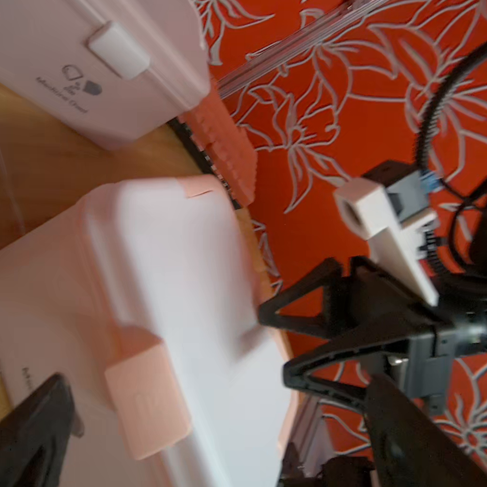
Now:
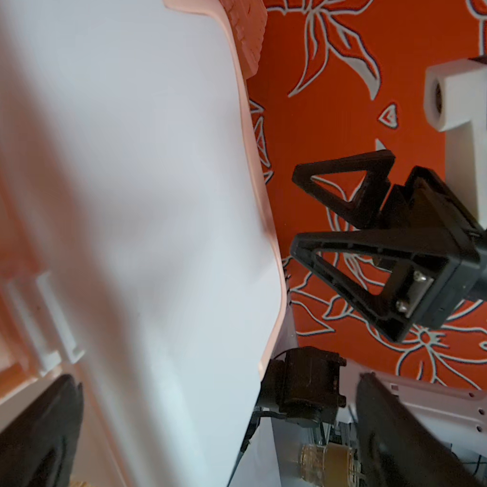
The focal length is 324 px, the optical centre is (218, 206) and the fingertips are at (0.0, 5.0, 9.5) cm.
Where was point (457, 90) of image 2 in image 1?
[367, 207]
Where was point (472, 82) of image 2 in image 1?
[376, 199]
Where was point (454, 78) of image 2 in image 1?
[362, 200]
